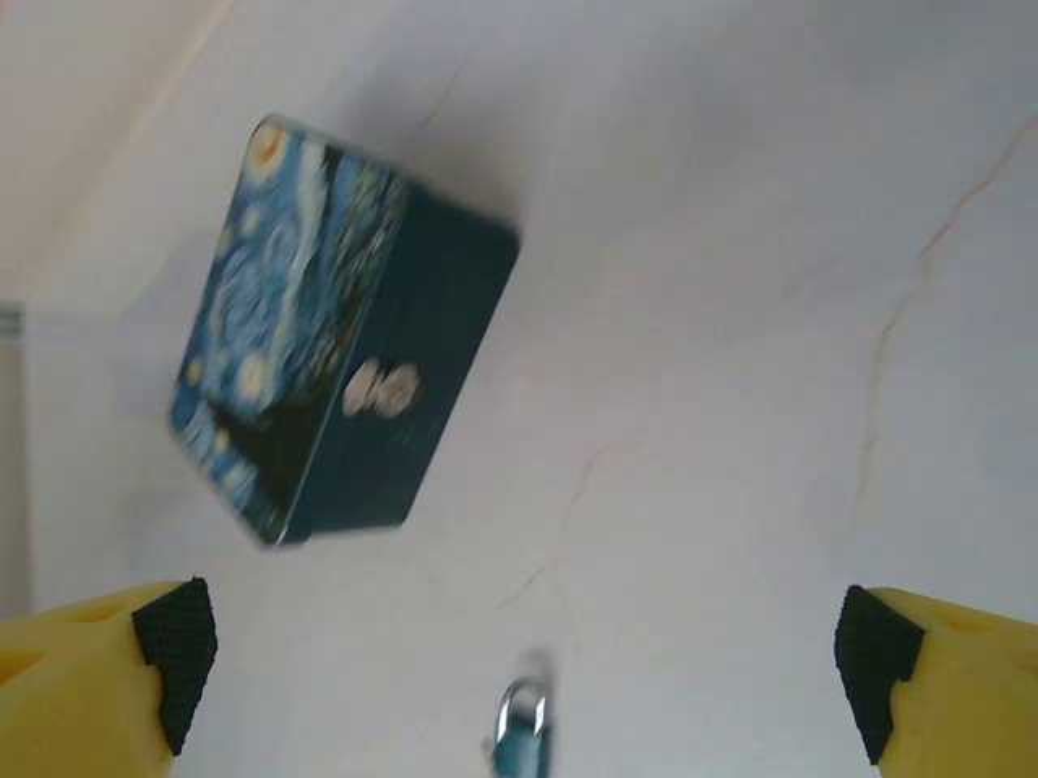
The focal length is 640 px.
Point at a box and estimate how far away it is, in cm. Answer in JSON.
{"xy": [354, 284], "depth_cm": 25.4}
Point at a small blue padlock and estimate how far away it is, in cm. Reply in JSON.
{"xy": [524, 728], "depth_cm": 27.4}
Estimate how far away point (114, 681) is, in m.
0.074
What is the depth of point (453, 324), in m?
0.287
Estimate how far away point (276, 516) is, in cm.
27.4
